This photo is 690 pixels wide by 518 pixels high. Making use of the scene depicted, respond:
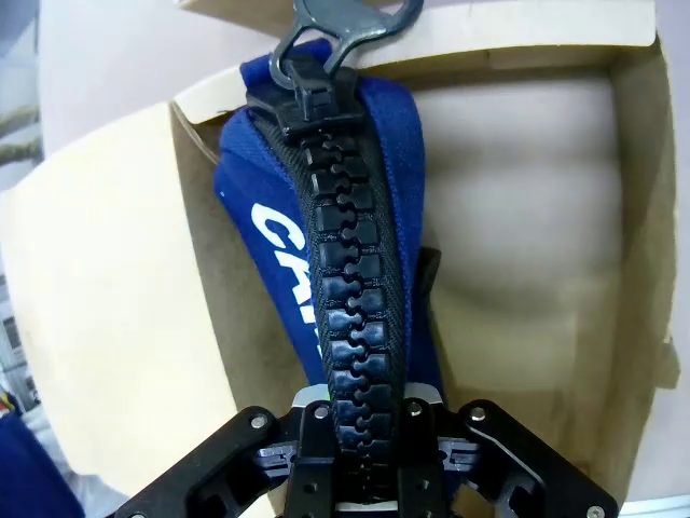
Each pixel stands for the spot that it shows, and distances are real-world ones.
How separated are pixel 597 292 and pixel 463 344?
81 mm

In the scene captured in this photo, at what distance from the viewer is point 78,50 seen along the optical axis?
27.6 centimetres

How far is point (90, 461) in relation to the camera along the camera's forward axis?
0.228 metres

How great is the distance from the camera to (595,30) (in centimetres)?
8.0

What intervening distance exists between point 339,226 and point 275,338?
0.440 feet

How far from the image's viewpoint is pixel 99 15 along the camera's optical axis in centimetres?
25.4

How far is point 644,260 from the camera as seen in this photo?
0.421 ft

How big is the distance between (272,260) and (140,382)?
0.134 m

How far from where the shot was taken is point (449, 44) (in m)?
0.099

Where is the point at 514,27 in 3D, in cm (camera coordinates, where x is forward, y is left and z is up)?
(8.9, -4.8, 6.8)

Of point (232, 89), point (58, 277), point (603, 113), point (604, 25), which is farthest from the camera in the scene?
point (58, 277)

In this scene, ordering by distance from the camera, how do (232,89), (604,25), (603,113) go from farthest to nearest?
(603,113) > (232,89) > (604,25)

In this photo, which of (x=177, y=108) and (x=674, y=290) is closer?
(x=674, y=290)

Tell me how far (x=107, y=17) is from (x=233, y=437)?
356mm

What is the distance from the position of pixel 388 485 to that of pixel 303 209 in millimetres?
73

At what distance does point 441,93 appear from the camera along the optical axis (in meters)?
0.180

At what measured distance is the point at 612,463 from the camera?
0.144 meters

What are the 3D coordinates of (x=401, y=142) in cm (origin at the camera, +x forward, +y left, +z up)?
(9.7, -1.5, 3.2)

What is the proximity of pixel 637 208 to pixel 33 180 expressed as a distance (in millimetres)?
321

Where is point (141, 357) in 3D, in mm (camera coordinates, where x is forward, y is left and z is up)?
(186, 107, -48)

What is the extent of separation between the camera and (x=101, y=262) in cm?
17.8

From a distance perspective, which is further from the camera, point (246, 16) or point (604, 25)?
point (246, 16)

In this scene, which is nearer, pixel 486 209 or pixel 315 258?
pixel 315 258
